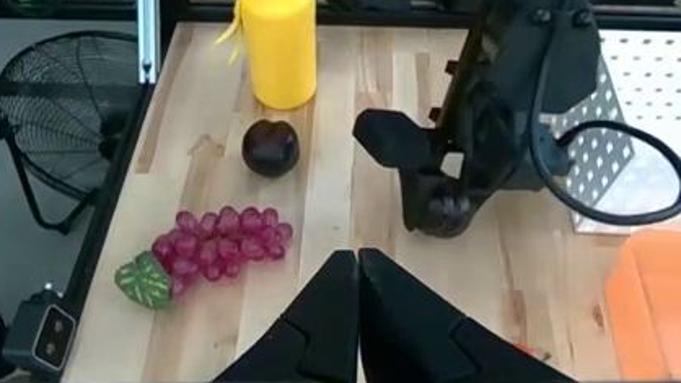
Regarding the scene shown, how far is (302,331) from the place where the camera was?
7.1cm

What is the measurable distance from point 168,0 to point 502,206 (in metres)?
0.46

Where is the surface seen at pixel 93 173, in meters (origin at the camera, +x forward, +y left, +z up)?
(1.323, 0.630, 0.046)

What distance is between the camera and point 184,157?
0.55 m

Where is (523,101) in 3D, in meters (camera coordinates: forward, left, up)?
(0.347, -0.118, 0.058)

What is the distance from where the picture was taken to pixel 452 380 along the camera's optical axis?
6.1cm

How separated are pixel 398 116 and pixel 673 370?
0.994 ft

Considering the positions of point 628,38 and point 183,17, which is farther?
point 183,17

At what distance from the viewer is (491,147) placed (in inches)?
14.94

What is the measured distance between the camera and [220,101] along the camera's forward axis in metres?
0.60

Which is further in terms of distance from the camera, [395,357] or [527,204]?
[527,204]

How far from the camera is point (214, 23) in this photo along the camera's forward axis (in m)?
0.67

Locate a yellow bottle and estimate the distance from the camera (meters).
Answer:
[277,22], 0.488 meters

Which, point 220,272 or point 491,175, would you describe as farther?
point 220,272

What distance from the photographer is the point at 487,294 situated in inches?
18.59

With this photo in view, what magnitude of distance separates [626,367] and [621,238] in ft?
0.40

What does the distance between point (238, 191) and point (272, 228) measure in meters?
0.08

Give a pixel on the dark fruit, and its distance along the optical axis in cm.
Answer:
(271, 149), 50.4 cm

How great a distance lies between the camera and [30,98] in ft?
3.84
